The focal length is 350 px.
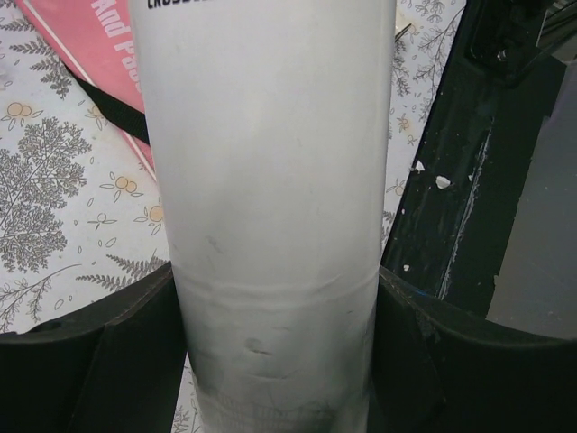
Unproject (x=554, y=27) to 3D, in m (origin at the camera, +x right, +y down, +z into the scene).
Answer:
(0.296, -0.208, 0.378)

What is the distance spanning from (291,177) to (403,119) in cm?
29.7

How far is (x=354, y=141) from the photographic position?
7.6 centimetres

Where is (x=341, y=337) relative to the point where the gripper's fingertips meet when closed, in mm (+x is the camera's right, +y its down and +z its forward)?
(17, 13, -55)

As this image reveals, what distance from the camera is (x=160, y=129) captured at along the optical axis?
0.262ft

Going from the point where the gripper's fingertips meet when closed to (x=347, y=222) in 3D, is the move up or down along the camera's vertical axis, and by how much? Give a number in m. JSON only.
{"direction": "up", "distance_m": 0.017}

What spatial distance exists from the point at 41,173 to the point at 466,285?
1.257 ft

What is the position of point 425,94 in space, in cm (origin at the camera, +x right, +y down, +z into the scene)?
(13.9, -12.1, 34.0)

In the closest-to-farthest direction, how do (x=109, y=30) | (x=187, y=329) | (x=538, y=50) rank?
(x=187, y=329) < (x=109, y=30) < (x=538, y=50)

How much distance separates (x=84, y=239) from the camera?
0.27m

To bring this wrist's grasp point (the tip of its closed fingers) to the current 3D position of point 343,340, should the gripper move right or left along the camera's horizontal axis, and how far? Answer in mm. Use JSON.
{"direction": "right", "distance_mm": 18}

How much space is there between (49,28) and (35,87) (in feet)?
0.15

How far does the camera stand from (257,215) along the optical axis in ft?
0.25

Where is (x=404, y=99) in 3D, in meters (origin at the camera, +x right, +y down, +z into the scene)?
(0.117, -0.114, 0.335)

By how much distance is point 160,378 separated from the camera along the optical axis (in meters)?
0.10

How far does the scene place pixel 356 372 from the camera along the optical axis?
10.4cm

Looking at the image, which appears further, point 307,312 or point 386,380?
point 386,380

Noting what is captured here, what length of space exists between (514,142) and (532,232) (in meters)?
0.09

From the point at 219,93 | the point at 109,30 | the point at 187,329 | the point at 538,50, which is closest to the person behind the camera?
the point at 219,93

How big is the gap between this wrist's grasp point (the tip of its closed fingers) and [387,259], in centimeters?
20.2

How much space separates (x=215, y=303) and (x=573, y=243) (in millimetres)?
426

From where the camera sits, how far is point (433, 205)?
0.34 m

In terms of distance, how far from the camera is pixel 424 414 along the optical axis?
0.267 feet

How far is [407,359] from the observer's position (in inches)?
3.61

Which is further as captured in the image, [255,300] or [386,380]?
[386,380]

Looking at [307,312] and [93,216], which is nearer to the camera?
[307,312]

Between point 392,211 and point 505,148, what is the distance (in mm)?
144
